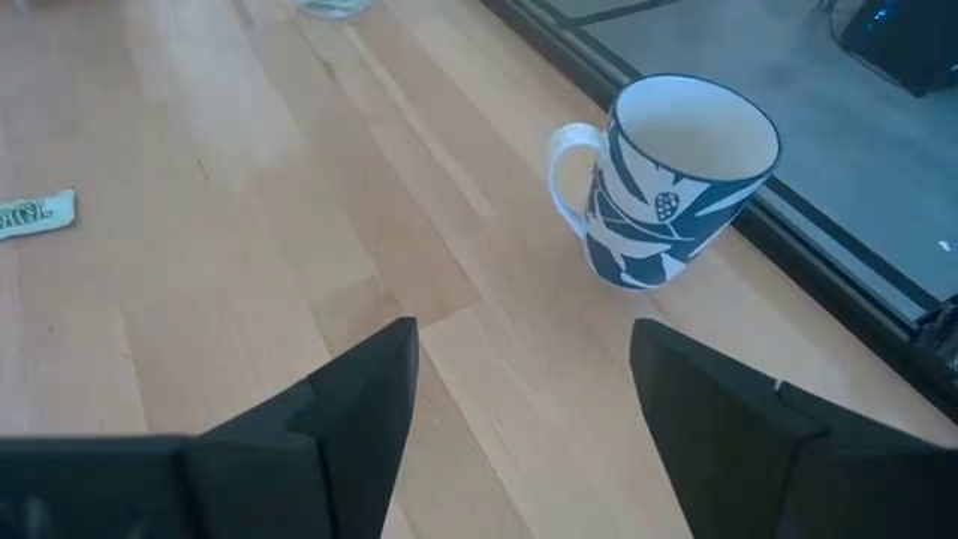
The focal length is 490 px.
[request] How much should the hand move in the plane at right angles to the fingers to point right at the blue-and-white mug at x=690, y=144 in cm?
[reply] 11.5 centimeters right and 2.4 centimeters up, roughly.
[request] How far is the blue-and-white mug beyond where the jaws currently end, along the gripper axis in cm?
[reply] 20.0 centimeters.
